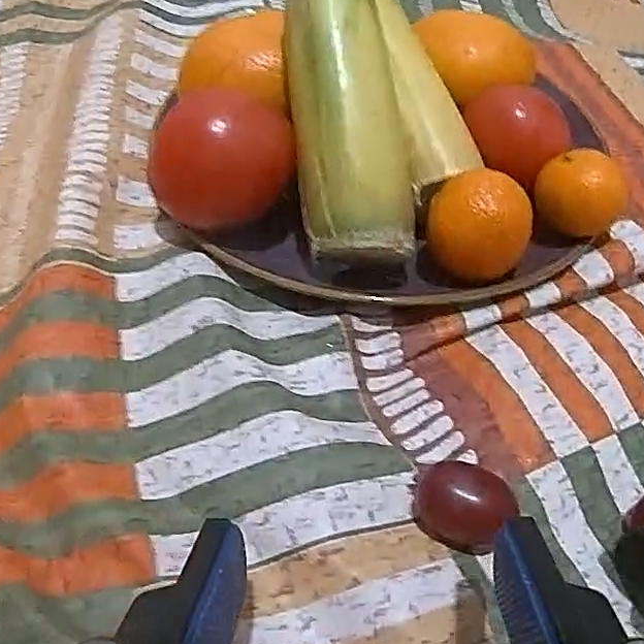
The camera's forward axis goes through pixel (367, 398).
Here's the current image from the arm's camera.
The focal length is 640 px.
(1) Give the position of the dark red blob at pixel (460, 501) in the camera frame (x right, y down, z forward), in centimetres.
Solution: (2.2, 3.2, 15.5)
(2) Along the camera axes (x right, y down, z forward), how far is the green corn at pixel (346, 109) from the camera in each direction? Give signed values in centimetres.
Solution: (-0.9, -8.2, 18.7)
